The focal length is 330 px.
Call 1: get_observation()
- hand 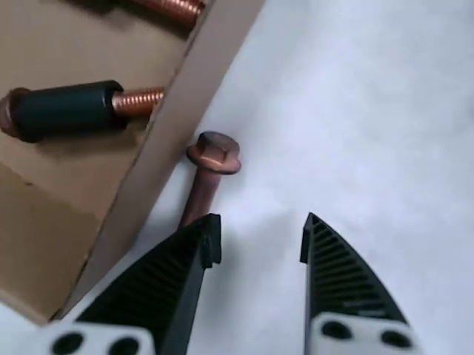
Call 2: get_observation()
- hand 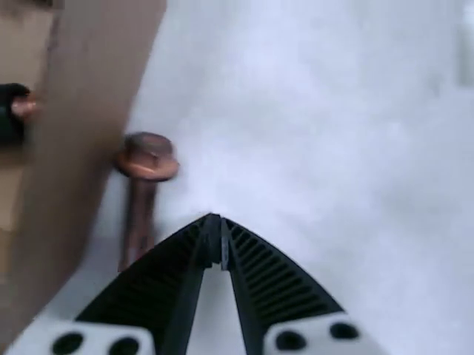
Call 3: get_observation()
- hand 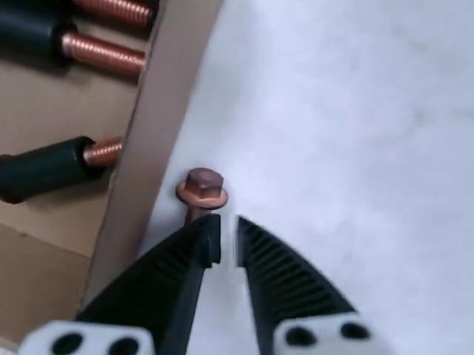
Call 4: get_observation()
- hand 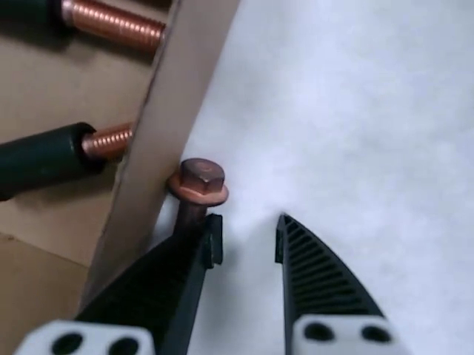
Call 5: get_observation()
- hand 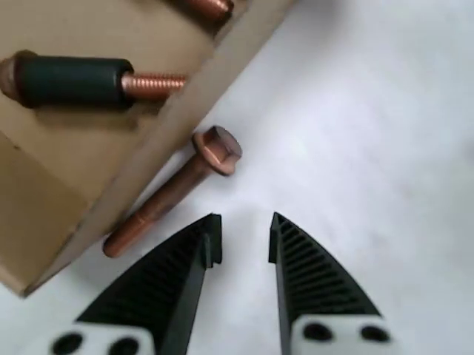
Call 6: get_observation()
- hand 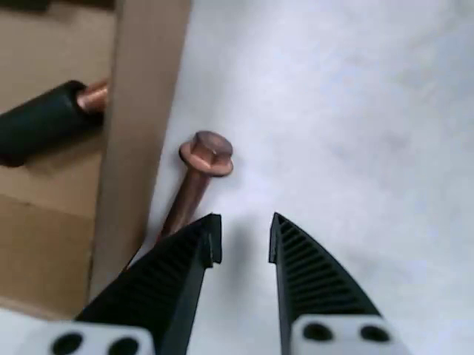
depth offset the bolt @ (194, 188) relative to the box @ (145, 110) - 30 millimetres
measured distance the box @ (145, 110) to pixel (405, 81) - 92 millimetres
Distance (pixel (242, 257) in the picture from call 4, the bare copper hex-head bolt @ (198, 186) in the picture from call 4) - 40 millimetres
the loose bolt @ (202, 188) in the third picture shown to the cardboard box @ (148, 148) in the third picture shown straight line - 27 millimetres
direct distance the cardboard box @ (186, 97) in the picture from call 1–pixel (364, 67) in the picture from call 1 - 67 millimetres
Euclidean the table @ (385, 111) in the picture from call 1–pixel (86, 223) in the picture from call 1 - 131 millimetres
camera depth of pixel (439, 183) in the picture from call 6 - 132 millimetres
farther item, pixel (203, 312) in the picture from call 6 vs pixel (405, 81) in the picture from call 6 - pixel (203, 312) in the picture from call 6
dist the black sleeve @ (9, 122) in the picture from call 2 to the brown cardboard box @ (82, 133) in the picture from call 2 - 32 millimetres
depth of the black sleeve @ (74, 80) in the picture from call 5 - 118 millimetres
